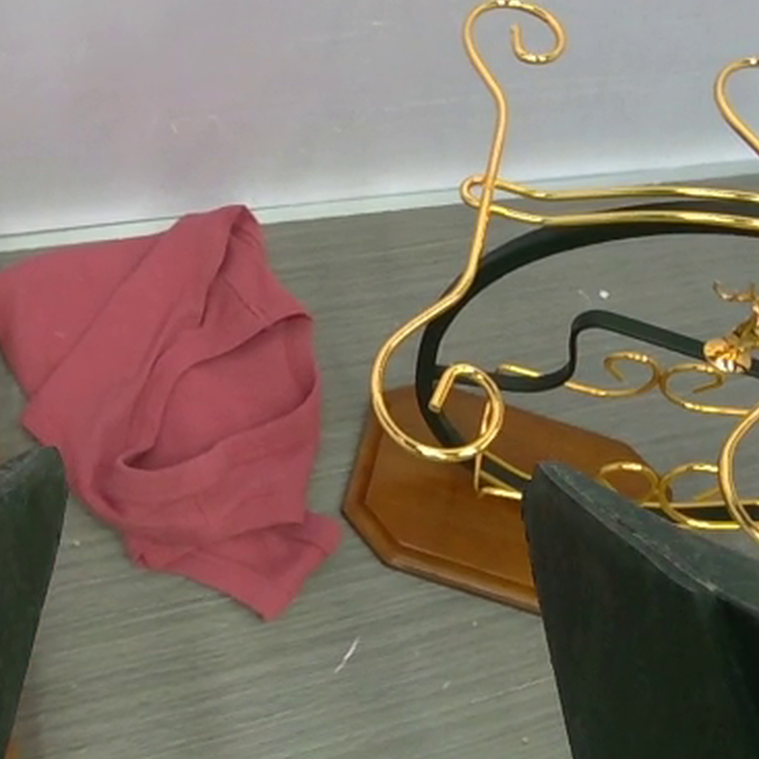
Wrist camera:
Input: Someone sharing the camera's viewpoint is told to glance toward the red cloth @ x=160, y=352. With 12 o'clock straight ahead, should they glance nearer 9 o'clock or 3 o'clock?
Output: 9 o'clock
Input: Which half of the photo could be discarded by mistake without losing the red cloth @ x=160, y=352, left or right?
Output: right
